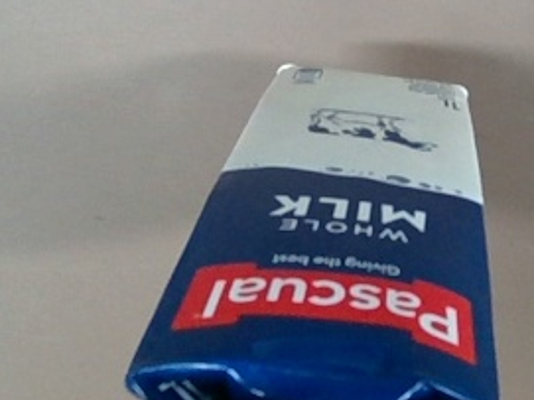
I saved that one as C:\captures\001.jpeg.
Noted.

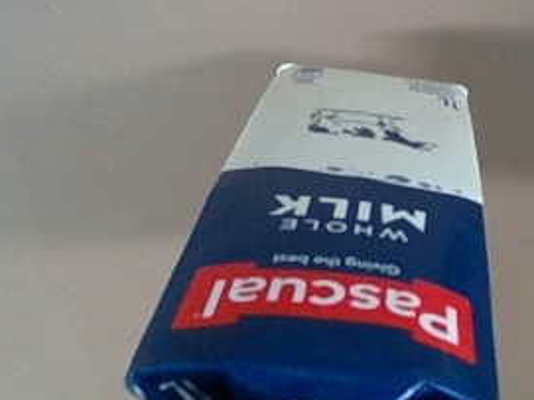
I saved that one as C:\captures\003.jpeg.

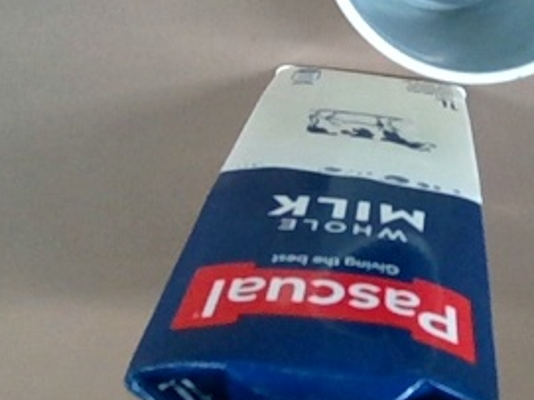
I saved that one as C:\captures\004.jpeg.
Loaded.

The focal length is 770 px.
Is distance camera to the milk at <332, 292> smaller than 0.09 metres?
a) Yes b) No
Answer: b)
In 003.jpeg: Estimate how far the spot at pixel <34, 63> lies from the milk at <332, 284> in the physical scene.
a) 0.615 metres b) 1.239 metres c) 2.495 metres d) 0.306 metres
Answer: d)
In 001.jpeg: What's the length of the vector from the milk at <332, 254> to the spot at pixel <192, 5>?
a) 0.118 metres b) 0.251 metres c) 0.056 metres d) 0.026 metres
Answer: b)
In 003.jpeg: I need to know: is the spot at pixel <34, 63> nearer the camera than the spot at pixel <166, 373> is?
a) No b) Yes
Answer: a)
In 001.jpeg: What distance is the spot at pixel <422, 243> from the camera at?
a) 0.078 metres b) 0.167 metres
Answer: b)
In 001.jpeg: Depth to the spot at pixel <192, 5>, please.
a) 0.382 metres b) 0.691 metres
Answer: a)
